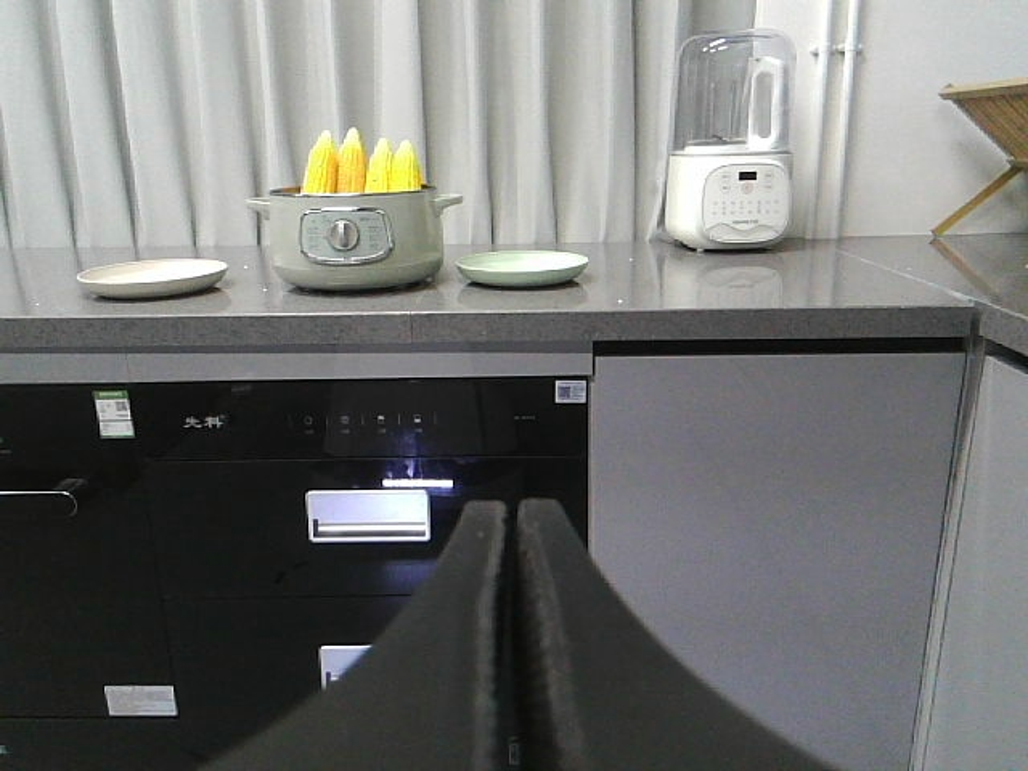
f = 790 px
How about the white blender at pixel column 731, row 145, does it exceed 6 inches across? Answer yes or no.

yes

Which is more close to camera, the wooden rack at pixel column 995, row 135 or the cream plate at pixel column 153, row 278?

the cream plate

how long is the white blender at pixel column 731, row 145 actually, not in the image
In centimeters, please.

38 centimeters

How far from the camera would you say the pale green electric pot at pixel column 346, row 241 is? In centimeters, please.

103 centimeters

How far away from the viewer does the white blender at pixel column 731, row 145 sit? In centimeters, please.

138 centimeters

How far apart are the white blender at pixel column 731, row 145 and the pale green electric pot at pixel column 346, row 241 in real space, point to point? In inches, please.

28 inches

